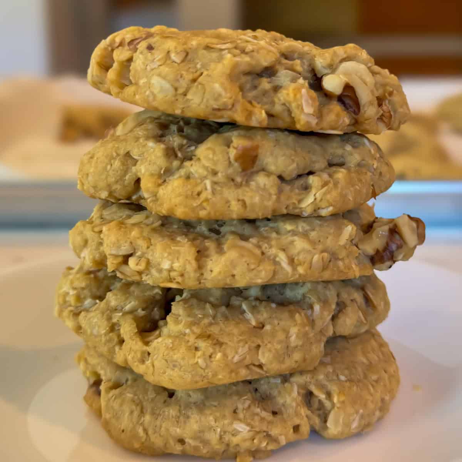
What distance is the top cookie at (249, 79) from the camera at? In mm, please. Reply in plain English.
Somewhere near 199 mm.

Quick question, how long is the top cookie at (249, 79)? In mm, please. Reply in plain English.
Around 75 mm, longest side.

